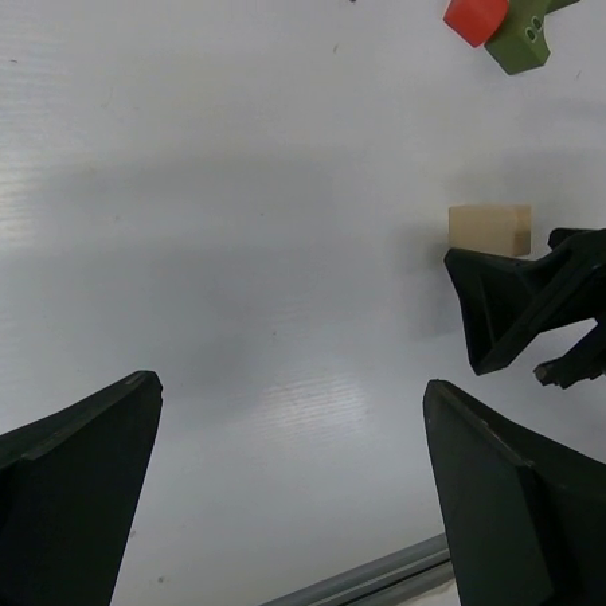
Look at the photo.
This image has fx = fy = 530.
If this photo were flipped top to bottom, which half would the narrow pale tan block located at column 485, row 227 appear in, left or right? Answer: right
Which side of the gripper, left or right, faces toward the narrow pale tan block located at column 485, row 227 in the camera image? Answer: right
